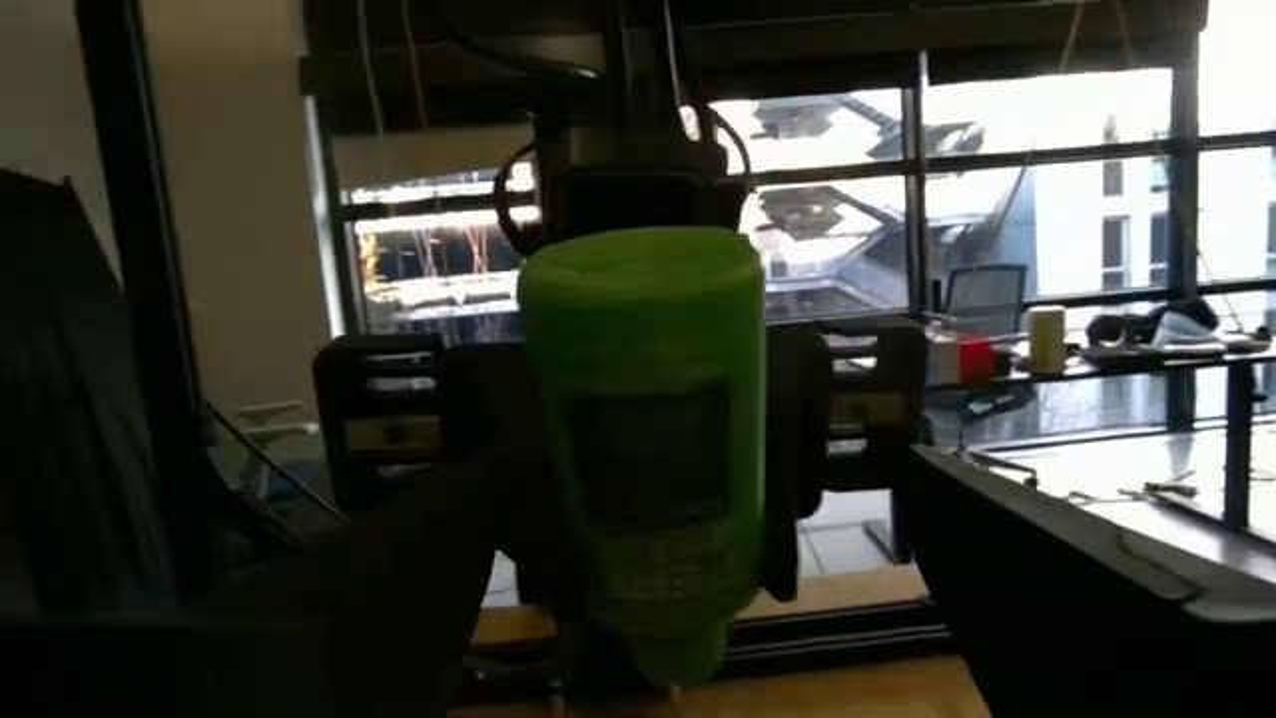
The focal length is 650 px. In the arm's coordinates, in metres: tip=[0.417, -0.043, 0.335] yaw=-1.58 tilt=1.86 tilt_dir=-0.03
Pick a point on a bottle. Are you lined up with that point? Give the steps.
Bottle: pixel (648, 431)
Where the gripper would land if lowered vertically: (713, 467)
Error right in the picture ≈ -0.011 m
Error up in the picture ≈ -0.004 m
Picture right, in the arm's axes = (cos(yaw), sin(yaw)) = (cos(-1.58), sin(-1.58)) = (-0.009, -1.000)
Picture up, in the arm's axes = (-sin(yaw), cos(yaw)) = (1.000, -0.009)
Move = error right × picture right + error up × picture up = -0.011 × (-0.009, -1.000) + (-0.004) × (1.000, -0.009) = (-0.004, 0.011) m
New position = tip + move = (0.417, -0.043) + (-0.004, 0.011) = (0.413, -0.032) m
Distance to move = √((-0.004)² + 0.011²) = 0.012 m
Lined up (within 0.02 m)? 0.012 < 0.02, so yes
